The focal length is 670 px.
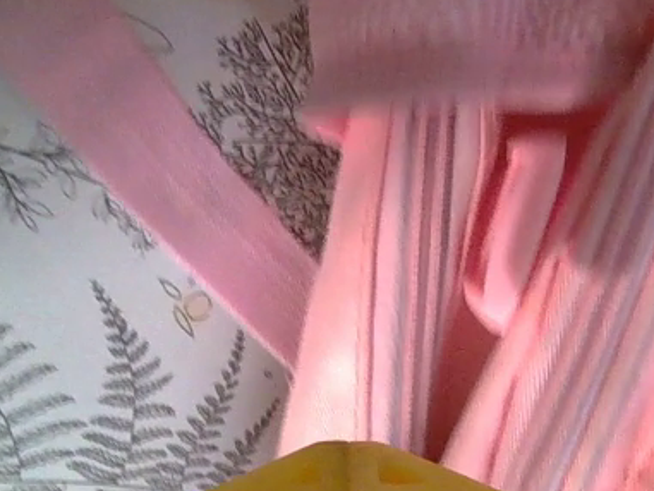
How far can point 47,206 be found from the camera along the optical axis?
0.14 meters

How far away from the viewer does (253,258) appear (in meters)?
0.18

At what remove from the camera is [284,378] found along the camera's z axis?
196 mm

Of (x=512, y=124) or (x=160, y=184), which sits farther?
(x=160, y=184)

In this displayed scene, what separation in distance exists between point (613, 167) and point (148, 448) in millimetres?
132

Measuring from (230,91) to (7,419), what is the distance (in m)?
0.09

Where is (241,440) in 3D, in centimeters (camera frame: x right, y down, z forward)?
(-2.5, 5.6, 19.3)

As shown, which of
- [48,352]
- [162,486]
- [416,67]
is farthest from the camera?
[162,486]

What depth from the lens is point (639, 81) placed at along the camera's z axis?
10.7cm

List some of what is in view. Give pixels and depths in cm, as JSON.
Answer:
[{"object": "pink strap", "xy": [72, 40], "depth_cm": 13.4}]

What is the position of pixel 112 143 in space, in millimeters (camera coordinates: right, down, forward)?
(-47, -22, 145)

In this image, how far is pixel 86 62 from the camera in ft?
0.45

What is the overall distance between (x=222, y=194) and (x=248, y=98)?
0.080ft

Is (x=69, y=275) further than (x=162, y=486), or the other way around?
(x=162, y=486)

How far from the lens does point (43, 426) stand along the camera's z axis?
0.16 m

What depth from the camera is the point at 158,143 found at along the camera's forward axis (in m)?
0.15

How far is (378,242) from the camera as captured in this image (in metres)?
0.12

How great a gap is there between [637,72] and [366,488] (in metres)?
0.08
